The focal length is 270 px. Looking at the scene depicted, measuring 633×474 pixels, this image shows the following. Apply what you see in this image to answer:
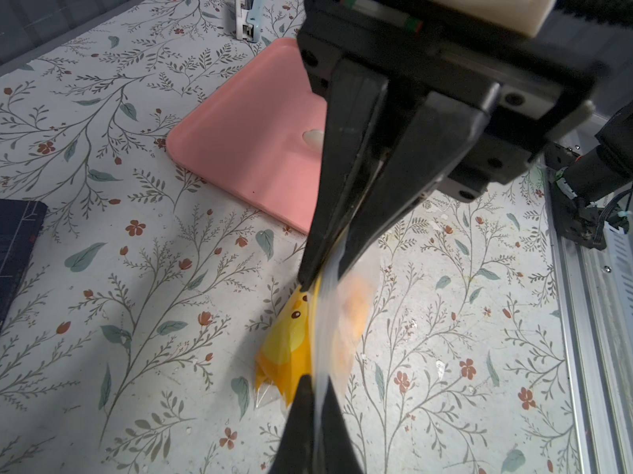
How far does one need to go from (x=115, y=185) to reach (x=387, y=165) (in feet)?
0.958

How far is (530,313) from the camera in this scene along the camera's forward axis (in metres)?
0.311

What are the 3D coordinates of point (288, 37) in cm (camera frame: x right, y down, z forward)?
(-5.0, -33.1, 46.8)

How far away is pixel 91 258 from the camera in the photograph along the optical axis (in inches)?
9.17

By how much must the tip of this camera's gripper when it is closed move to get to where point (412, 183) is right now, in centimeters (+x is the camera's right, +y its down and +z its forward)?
(3.4, -6.7, -0.5)

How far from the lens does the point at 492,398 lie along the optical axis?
0.257 metres

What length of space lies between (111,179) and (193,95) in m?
0.152

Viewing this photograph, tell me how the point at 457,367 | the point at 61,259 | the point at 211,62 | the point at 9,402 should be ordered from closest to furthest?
the point at 9,402 < the point at 61,259 < the point at 457,367 < the point at 211,62

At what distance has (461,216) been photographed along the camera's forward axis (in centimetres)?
35.8

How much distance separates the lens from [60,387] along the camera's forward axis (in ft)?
0.623

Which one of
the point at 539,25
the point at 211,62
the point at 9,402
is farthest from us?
the point at 211,62

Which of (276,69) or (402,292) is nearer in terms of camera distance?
(402,292)

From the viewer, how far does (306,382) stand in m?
0.088

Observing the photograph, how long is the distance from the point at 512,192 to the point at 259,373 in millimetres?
425

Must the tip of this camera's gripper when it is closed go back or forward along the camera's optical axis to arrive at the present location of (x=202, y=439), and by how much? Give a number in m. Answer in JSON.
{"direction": "forward", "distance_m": 0.100}

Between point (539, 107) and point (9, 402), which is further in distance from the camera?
point (9, 402)

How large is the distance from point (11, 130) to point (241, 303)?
29.7 cm

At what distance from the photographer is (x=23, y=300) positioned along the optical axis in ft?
0.680

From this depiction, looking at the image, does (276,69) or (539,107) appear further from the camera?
(276,69)

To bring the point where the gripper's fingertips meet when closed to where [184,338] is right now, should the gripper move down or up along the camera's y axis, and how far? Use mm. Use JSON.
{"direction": "down", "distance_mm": 30}

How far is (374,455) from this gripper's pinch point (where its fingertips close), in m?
0.173

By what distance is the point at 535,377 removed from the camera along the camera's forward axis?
277mm

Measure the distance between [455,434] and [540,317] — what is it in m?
0.175

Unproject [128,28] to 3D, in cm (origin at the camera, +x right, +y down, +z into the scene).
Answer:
(-27.5, -28.6, 38.3)

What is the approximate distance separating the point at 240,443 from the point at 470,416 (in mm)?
204

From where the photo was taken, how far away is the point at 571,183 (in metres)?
0.415

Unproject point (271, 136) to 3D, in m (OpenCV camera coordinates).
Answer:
(-0.058, -0.123, 0.344)
